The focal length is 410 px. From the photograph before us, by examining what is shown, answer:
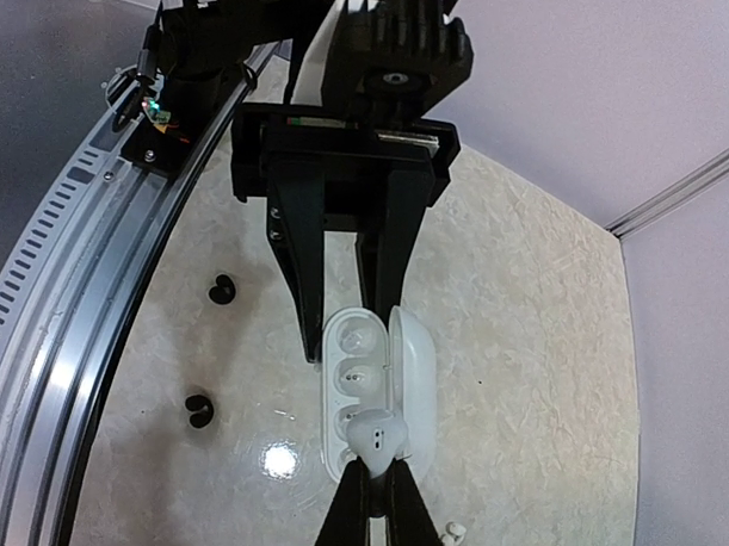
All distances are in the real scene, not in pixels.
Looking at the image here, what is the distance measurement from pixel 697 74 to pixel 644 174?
23.1 cm

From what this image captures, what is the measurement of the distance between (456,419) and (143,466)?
30.1 centimetres

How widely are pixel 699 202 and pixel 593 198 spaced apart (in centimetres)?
21.6

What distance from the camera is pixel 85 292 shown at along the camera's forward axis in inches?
11.62

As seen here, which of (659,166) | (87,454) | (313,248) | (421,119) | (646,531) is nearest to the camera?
(313,248)

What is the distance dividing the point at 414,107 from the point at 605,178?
0.685 meters

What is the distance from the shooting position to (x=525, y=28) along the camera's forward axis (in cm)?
45.0

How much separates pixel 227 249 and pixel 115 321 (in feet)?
0.409

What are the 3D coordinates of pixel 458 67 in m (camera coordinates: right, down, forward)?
(0.024, -0.052, 0.092)

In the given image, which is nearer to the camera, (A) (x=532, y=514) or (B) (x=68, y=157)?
(B) (x=68, y=157)

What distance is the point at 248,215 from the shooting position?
0.392 meters

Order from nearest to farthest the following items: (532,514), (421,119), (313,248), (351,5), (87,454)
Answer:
(351,5)
(313,248)
(421,119)
(87,454)
(532,514)

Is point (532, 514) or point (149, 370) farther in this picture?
point (532, 514)

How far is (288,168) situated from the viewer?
150 millimetres

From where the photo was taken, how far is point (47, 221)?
0.298 metres

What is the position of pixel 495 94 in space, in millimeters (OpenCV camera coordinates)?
(201, -273, 561)

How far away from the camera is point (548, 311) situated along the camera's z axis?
52.0 centimetres

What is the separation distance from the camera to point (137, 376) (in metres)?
0.292

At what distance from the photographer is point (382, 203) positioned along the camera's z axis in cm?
16.3

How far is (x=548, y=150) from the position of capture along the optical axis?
0.629 metres

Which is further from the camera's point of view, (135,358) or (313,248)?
(135,358)

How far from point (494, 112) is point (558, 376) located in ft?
1.339

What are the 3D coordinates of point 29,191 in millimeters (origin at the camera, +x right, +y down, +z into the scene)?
(-326, -78, 297)
